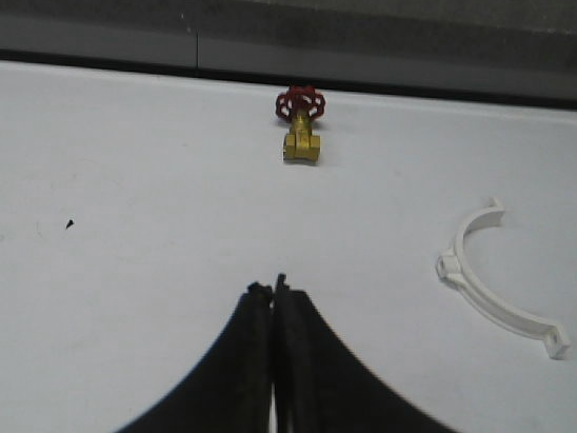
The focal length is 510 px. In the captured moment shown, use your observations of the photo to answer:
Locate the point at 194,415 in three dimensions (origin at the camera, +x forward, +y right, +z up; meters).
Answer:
(0.071, -0.013, -0.027)

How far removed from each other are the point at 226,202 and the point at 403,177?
0.597ft

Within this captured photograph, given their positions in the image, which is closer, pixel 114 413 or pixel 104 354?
pixel 114 413

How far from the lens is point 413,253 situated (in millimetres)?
453

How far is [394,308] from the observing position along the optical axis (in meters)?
0.409

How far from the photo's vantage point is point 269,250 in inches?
17.10

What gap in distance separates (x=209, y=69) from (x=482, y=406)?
0.434m

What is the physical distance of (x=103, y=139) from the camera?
0.501m

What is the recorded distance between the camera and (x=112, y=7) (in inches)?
20.72

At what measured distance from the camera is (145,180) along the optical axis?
47.1 cm

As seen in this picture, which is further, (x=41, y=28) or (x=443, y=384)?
(x=41, y=28)

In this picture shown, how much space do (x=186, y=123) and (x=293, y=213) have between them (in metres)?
0.160

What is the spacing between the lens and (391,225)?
47.3cm

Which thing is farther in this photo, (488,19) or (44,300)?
(488,19)

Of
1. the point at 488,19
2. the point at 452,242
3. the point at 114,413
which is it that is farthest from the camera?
the point at 488,19

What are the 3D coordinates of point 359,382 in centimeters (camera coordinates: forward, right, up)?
(8.1, 1.1, -2.6)

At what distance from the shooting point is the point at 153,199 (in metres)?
0.455

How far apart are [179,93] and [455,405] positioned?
41.1 centimetres

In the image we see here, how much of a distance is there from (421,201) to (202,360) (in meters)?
0.435

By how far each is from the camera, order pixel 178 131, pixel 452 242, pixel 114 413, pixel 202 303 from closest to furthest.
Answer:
pixel 114 413, pixel 202 303, pixel 452 242, pixel 178 131

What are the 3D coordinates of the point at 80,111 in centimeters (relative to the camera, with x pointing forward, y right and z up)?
(52.6, -21.4, 10.8)

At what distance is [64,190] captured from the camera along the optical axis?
448mm

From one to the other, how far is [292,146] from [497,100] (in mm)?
290
